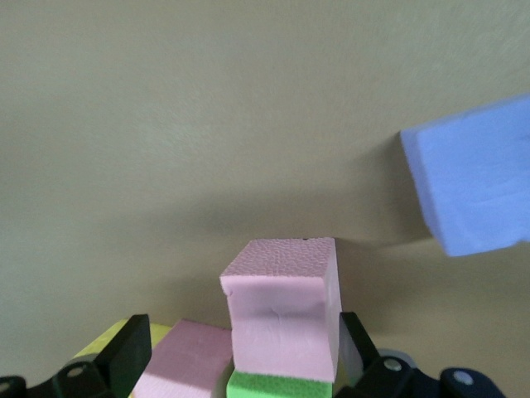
The side-to-side move that centers the gripper on the pink block at pixel x=280, y=283 is 1.8 cm right.
Seen from the hand camera, aiming at the pink block at pixel x=280, y=283 calls for a shift up.
